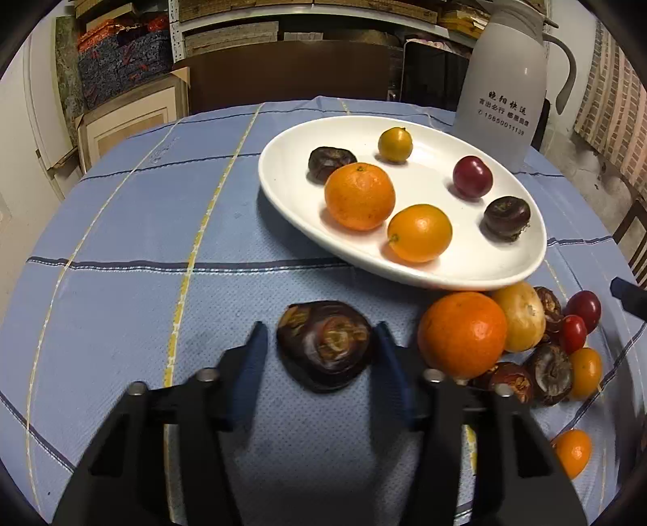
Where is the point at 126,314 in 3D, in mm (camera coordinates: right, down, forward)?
(-129, 32, 128)

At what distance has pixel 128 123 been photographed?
0.69 m

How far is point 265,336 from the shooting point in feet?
0.38

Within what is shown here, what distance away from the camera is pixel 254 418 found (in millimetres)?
99

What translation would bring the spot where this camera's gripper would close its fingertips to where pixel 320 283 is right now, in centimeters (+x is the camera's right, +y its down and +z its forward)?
(0.1, -2.5, 1.9)

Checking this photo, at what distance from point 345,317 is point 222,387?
0.198ft

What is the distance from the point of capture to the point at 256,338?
0.10m

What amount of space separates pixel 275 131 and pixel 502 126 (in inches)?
12.94

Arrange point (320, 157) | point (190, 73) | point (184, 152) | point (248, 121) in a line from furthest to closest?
point (190, 73) > point (248, 121) > point (184, 152) > point (320, 157)

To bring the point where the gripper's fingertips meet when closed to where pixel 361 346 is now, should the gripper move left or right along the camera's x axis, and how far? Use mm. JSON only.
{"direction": "right", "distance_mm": 18}

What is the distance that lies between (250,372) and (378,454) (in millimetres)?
71

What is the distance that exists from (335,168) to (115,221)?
221mm

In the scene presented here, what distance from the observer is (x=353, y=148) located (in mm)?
251

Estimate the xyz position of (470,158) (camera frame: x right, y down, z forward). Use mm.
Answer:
(141, -101, 186)

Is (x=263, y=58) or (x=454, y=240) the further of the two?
(x=263, y=58)

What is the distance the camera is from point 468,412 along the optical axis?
0.06 m

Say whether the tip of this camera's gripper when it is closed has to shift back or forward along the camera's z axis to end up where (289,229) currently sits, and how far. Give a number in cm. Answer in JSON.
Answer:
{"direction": "forward", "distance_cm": 4.8}

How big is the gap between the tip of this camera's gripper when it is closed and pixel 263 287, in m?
0.04

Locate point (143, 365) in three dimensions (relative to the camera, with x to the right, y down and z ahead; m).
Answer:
(-0.102, 0.057, 0.109)

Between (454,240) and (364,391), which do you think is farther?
(454,240)

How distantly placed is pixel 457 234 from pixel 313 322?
139 millimetres

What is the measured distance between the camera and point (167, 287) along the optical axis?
0.14m

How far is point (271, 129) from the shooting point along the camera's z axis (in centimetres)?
30.9

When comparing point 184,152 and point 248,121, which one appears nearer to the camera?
point 184,152

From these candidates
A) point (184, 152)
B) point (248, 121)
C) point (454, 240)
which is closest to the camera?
point (454, 240)

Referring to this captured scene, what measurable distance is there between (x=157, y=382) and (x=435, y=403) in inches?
5.25

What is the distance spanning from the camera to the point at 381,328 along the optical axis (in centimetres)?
10.9
